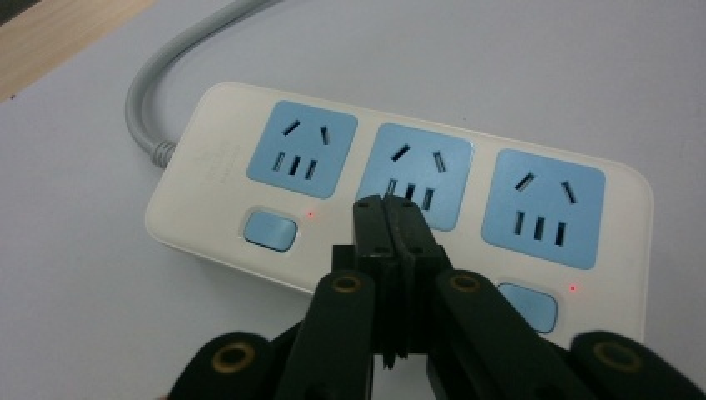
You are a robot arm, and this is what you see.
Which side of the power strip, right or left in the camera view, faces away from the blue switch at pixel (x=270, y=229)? right
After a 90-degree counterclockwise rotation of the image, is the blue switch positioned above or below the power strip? below
